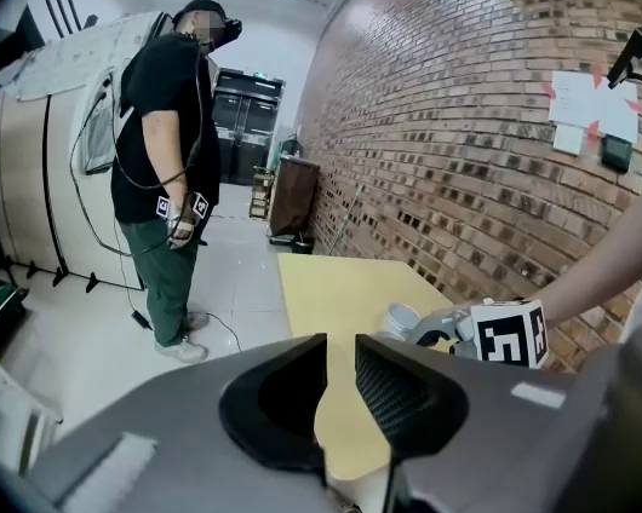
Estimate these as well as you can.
Q: Say whether the brick wall located at x=457, y=127 is located less than 30 centimeters from the camera that shot this.
A: No.
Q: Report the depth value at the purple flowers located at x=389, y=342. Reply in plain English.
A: This photo doesn't show any purple flowers.
